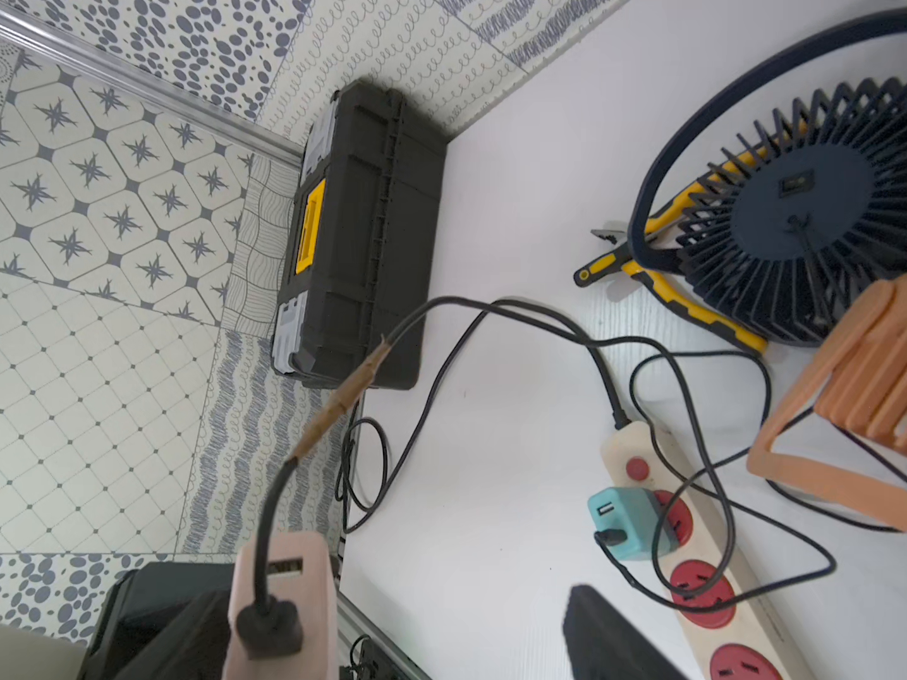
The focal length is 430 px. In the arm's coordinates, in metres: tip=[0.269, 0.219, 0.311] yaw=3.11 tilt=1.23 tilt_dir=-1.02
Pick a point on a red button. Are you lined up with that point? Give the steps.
Red button: pixel (636, 467)
Where the gripper would land if lowered vertically: (836, 600)
Offset right in the image ≈ -0.078 m
Offset up in the image ≈ 0.083 m
Image right, in the arm's axes = (cos(yaw), sin(yaw)) = (cos(3.11), sin(3.11)) = (-1.000, 0.032)
Image up, in the arm's axes = (-sin(yaw), cos(yaw)) = (-0.032, -1.000)
Move = offset right * image right + offset up * image up = -0.078 * (-1.000, 0.032) + 0.083 * (-0.032, -1.000) = (0.075, -0.085) m
Target = tip + move = (0.269, 0.219) + (0.075, -0.085) = (0.344, 0.134) m
Distance to move = sqrt(0.075^2 + (-0.085)^2) = 0.113 m
Lined up (within 0.02 m)? 0.113 >= 0.02, so no
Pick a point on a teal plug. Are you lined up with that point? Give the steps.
Teal plug: pixel (624, 509)
Where the gripper would land if lowered vertically: (836, 600)
Offset right in the image ≈ -0.069 m
Offset up in the image ≈ 0.049 m
Image right, in the arm's axes = (cos(yaw), sin(yaw)) = (cos(3.11), sin(3.11)) = (-1.000, 0.032)
Image up, in the arm's axes = (-sin(yaw), cos(yaw)) = (-0.032, -1.000)
Move = offset right * image right + offset up * image up = -0.069 * (-1.000, 0.032) + 0.049 * (-0.032, -1.000) = (0.067, -0.051) m
Target = tip + move = (0.269, 0.219) + (0.067, -0.051) = (0.336, 0.168) m
Distance to move = sqrt(0.067^2 + (-0.051)^2) = 0.084 m
Lined up (within 0.02 m)? 0.084 >= 0.02, so no
